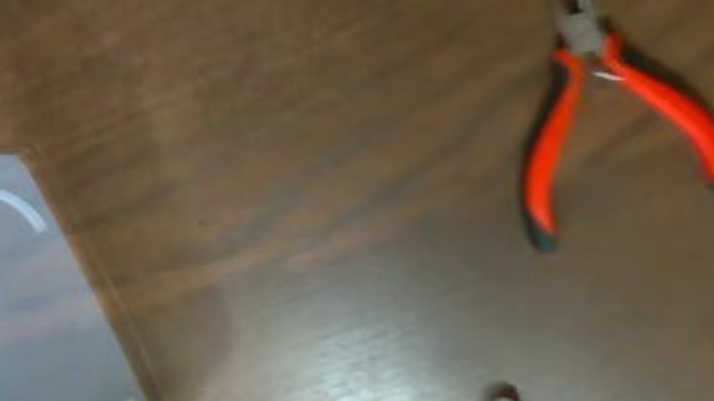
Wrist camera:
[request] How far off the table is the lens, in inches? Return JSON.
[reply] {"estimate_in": 10.5}
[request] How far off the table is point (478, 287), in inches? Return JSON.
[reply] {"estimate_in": 0.0}
